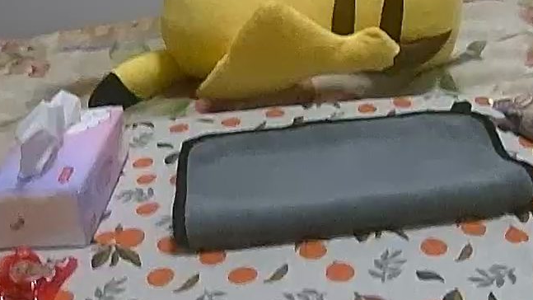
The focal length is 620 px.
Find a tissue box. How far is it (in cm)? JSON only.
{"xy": [58, 187], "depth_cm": 46.8}
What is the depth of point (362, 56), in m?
0.698
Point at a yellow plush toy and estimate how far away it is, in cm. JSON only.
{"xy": [310, 4], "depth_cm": 71.3}
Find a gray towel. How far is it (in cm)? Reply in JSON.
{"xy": [351, 178], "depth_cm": 52.6}
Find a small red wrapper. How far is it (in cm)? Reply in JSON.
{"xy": [30, 278], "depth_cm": 44.2}
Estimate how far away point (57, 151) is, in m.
0.507
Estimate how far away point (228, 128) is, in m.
0.665
